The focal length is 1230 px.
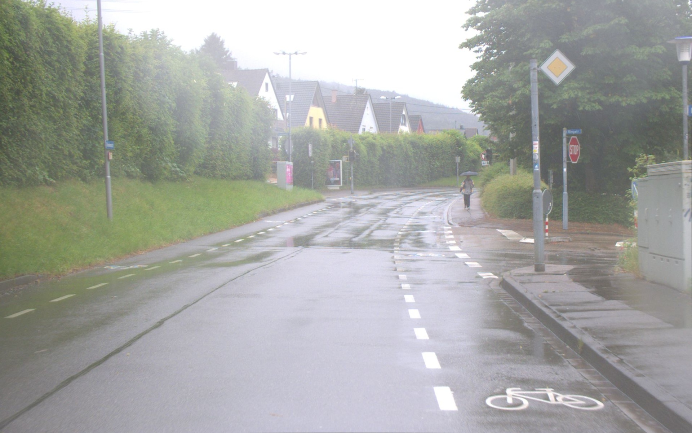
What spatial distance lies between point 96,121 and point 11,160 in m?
7.11

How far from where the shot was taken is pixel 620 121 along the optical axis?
42944 mm

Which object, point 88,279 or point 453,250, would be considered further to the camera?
point 453,250

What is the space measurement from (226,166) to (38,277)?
3512 cm

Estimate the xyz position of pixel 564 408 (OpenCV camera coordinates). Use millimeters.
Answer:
(1514, 1332, 8452)

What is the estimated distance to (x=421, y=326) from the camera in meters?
13.3

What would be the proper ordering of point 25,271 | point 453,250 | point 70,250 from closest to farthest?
1. point 25,271
2. point 70,250
3. point 453,250

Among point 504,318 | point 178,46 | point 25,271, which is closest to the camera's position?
point 504,318

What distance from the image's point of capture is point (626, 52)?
41.3 metres

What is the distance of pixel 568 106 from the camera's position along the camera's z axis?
4348 cm

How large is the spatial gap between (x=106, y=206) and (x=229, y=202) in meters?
12.7

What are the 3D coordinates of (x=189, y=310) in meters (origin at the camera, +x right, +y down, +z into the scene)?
(-1.86, 1.17, 14.87)

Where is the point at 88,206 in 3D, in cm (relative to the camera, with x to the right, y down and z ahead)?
(-604, -13, 2918)

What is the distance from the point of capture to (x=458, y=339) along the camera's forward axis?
1208cm

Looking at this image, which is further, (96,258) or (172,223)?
(172,223)

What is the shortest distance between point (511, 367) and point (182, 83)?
3657 cm

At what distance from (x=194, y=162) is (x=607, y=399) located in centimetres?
4019

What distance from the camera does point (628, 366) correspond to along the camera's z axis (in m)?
9.80

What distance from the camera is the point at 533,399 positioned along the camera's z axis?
887 cm

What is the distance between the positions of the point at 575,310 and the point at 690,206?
113 inches

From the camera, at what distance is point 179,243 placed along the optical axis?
30.2 metres

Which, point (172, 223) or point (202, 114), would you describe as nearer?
point (172, 223)

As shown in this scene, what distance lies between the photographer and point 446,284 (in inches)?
707
